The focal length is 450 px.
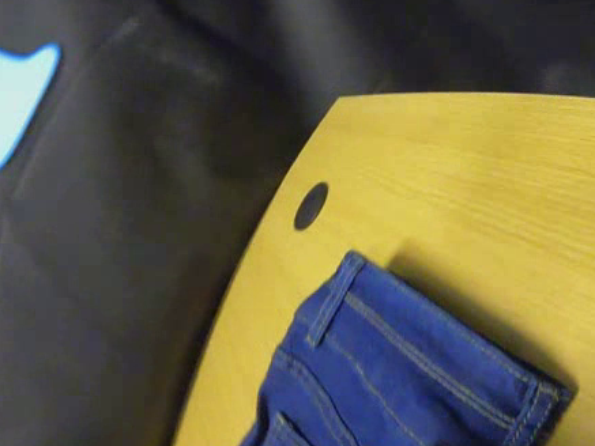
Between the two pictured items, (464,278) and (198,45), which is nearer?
(464,278)

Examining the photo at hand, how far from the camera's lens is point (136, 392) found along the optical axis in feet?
1.923

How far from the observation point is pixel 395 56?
628mm

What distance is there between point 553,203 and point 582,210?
1.9cm

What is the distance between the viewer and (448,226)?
0.818ft

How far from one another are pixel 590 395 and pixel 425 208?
0.179m

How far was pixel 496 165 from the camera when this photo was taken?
0.790 ft

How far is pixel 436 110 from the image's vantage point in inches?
13.38

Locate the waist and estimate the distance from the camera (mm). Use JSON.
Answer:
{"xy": [439, 386], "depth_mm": 176}

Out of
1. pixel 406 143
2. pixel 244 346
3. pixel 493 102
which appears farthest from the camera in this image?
pixel 244 346

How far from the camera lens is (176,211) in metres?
0.568

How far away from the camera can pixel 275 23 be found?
56.6 centimetres

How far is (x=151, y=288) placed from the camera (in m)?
0.573

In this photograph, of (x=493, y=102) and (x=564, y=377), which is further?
(x=493, y=102)

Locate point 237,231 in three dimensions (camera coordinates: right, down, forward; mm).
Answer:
(-84, 11, 606)

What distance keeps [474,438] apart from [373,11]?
0.649 m

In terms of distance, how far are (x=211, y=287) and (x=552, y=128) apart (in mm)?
499

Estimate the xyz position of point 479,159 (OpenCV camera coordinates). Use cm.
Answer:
(11.2, -4.8, 25.8)
